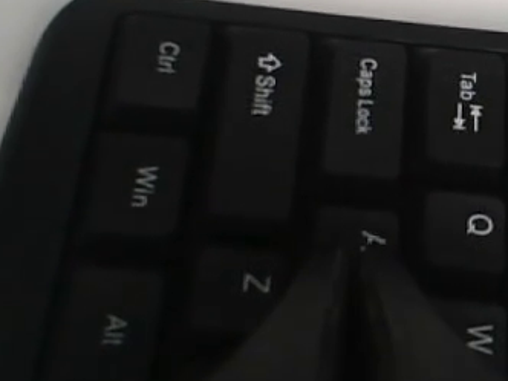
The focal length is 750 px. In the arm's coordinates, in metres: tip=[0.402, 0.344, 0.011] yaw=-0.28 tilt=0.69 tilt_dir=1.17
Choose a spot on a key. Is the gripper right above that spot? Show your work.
Key: at (375, 231)
Going straight down, the gripper lands at: (333, 347)
Gap right in the image ≈ 0.005 m
Gap up in the image ≈ 0.018 m
Image right, in the arm's axes = (cos(yaw), sin(yaw)) = (cos(-0.28), sin(-0.28)) = (0.961, -0.276)
Image up, in the arm's axes = (-sin(yaw), cos(yaw)) = (0.276, 0.961)
Move = gap right × image right + gap up × image up = 0.005 × (0.961, -0.276) + 0.018 × (0.276, 0.961) = (0.010, 0.016) m
Goal = tip + move = (0.402, 0.344) + (0.010, 0.016) = (0.412, 0.360) m
Distance to move = √(0.010² + 0.016²) = 0.019 m
Lined up (within 0.02 m)? 0.019 < 0.02, so yes
